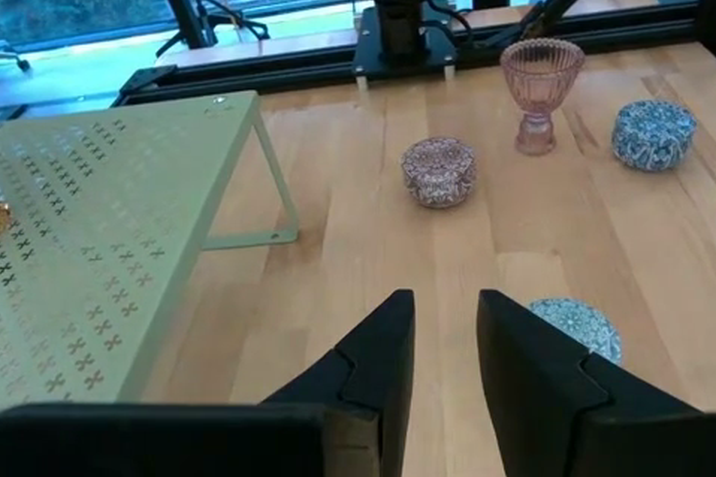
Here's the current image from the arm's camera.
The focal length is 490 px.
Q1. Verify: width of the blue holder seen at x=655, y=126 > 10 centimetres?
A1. No.

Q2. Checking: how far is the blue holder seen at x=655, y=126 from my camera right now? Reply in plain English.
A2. 41.2 centimetres or so.

